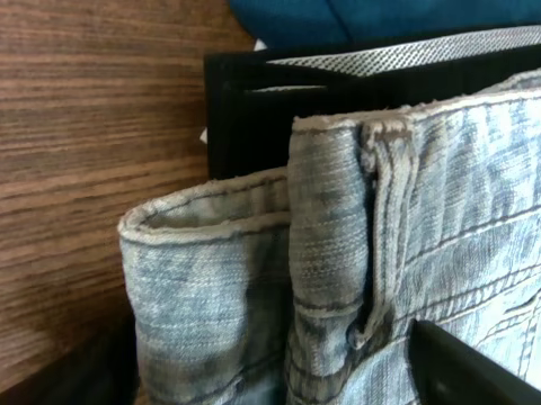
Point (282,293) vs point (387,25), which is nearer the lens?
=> Point (282,293)
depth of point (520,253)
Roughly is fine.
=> 12 centimeters
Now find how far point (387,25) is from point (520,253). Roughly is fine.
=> 9 centimeters
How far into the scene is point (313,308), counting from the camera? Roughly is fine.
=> 7 centimeters
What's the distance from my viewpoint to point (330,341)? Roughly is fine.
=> 8 centimeters
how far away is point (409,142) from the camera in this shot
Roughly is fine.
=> 7 centimeters
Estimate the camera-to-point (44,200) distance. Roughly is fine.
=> 9 centimeters
